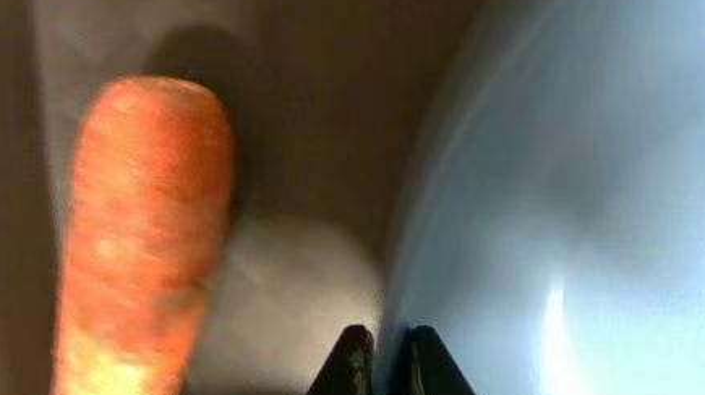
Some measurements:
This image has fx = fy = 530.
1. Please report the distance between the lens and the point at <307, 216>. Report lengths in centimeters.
12.3 centimeters
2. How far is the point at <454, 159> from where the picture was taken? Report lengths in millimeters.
116 millimeters
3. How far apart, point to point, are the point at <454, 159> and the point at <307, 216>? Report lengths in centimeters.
3.6 centimeters
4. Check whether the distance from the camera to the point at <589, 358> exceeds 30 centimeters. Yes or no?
No
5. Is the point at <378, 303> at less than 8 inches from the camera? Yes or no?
Yes
